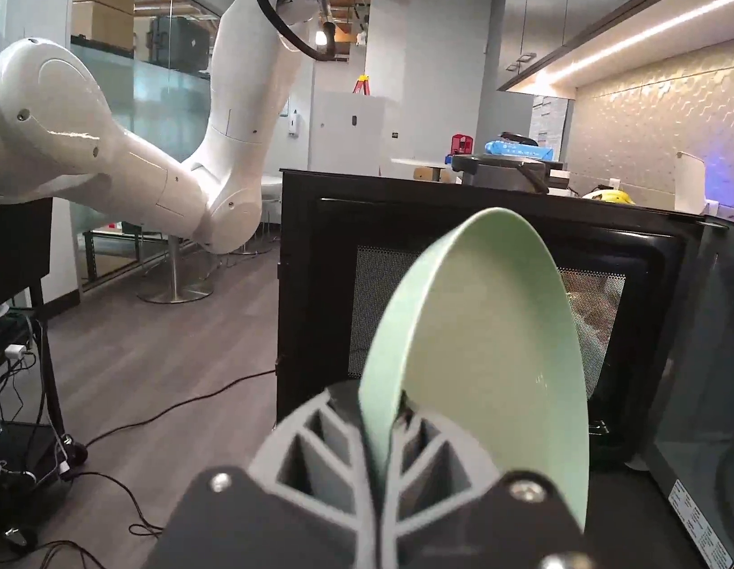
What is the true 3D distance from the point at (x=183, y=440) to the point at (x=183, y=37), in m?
3.81 m
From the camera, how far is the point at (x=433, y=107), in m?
4.82 m
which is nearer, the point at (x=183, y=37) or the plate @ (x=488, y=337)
the plate @ (x=488, y=337)
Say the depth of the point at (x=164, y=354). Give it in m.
2.42 m
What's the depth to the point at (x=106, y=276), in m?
3.29 m
